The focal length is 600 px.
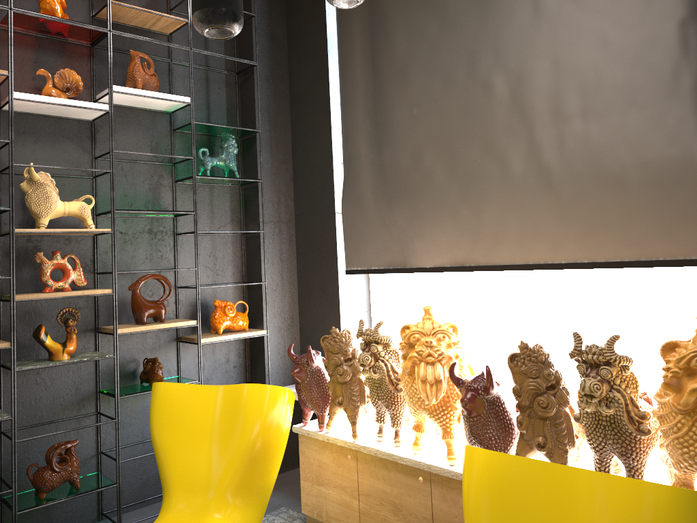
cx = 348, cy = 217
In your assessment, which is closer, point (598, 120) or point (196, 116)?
point (598, 120)

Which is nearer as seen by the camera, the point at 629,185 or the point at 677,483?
the point at 677,483

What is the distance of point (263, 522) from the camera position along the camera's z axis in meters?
3.24

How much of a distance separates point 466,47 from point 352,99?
35.2 inches

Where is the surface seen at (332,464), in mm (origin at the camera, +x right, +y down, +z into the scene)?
(-80, 1233, 3008)

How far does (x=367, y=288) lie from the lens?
13.4ft

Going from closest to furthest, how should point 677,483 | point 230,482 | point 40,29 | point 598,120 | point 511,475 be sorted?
point 511,475
point 677,483
point 230,482
point 598,120
point 40,29

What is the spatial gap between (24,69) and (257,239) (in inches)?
66.7

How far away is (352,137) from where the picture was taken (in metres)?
3.83

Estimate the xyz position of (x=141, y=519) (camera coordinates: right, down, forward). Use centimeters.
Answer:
(-112, 164, 327)

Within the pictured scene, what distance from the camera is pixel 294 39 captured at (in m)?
4.29

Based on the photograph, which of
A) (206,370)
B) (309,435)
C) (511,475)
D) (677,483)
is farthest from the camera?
(206,370)

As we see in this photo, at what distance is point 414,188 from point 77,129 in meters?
1.97

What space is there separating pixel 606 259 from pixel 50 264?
2752 mm

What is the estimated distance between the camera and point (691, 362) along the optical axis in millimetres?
1723

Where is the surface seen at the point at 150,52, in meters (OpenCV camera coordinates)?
(-1.26, -1.05, 3.82)

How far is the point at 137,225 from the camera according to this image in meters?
3.67

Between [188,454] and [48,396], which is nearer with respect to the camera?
[188,454]

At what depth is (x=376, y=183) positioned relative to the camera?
12.1ft

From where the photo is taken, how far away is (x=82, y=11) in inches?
140

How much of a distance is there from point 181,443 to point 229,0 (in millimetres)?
1920

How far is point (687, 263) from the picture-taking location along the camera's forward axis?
2.38 m

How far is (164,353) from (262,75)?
6.42 feet
